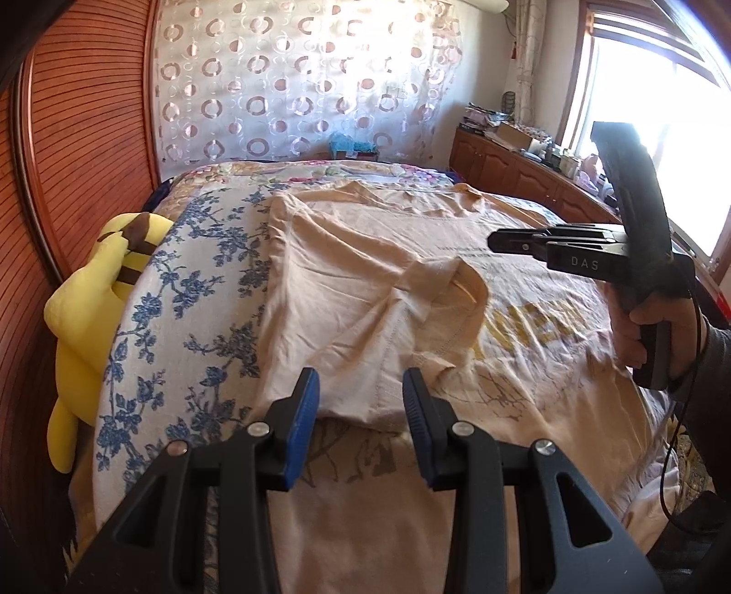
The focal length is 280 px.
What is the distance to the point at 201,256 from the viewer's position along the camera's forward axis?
0.762ft

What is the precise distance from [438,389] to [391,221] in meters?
0.209

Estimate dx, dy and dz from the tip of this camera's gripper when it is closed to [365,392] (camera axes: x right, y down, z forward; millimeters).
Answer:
(1, 12, 13)

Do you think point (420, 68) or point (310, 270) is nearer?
point (310, 270)

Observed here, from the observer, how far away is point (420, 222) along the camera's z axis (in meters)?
0.320

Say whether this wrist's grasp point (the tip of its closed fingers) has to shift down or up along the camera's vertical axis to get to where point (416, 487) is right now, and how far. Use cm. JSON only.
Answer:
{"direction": "down", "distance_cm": 5.5}

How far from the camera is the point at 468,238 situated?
1.021ft

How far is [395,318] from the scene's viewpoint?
0.611 ft

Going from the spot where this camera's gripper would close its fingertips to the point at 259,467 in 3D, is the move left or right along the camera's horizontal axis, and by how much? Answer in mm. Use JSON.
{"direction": "left", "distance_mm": 28}

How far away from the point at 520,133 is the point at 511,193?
0.448 m

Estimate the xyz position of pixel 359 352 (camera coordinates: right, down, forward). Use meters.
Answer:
(-0.002, 0.029, 0.167)

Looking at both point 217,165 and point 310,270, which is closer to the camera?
point 310,270

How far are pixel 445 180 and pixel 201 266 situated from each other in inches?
55.59

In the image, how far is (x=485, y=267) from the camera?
0.885 ft

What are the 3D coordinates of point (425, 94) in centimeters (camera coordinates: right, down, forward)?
(46.7, -156.2, 163.6)

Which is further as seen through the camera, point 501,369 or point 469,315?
point 469,315

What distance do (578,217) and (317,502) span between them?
1634mm

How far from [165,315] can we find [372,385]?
161 mm

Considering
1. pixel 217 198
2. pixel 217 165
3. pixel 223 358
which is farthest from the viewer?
pixel 217 165

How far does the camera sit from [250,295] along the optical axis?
0.204 m

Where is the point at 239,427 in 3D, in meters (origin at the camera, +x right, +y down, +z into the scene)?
(-0.067, 0.067, 0.131)

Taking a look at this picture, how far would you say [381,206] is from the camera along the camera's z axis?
0.336 m

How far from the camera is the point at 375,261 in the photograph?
236mm

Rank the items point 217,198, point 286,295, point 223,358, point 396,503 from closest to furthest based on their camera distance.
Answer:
point 396,503 < point 223,358 < point 286,295 < point 217,198

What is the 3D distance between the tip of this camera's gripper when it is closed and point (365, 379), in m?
0.020

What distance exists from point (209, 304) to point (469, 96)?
8.176 ft

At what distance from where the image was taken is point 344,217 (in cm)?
30.3
